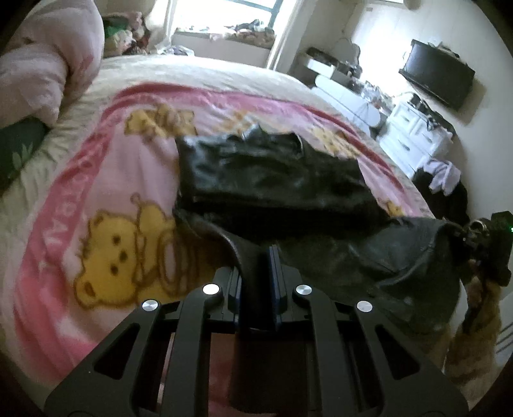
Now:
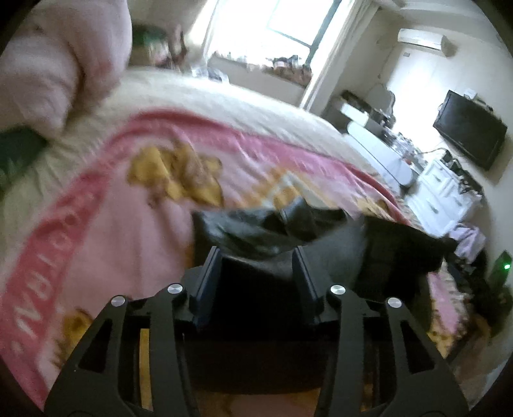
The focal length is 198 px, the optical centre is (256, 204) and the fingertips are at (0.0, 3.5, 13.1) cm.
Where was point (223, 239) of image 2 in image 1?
[197, 146]
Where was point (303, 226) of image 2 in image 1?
[258, 141]
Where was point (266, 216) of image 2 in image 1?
[229, 136]
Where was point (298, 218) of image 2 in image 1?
[254, 136]
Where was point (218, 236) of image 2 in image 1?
[194, 145]
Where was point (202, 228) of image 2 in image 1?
[182, 143]
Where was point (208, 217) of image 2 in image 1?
[186, 138]
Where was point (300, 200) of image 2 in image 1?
[256, 126]
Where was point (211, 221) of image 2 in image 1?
[189, 139]
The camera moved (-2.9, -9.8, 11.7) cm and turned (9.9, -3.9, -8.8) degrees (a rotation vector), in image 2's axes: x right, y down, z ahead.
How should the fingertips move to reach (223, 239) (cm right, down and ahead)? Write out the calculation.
Match in image 1: (197, 146)
Lens distortion: too large to triangulate
Estimated depth: about 23.0 cm
Right of the camera = (x - centre x) * depth / focal length = (223 - 256) * 23.0 / 198 = -3.8 cm
Down from the camera = (y - centre y) * depth / focal length = (239 - 204) * 23.0 / 198 = 4.1 cm
Offset = (right, down, depth) - fingertips = (-3.8, 4.1, 23.0) - (0.0, 3.5, 13.1) = (-3.8, 0.6, 9.9) cm
Between the fingers? no
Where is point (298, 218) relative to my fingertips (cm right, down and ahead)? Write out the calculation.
Match in image 1: (254, 136)
Lens distortion: too large to triangulate
Estimated depth: about 33.2 cm
Right of the camera: about 7.2 cm
Down from the camera: about 2.4 cm
Offset = (right, down, depth) - fingertips = (7.2, 2.4, 33.2) - (0.0, 3.5, 13.1) = (7.2, -1.1, 20.1) cm
Between the fingers? no
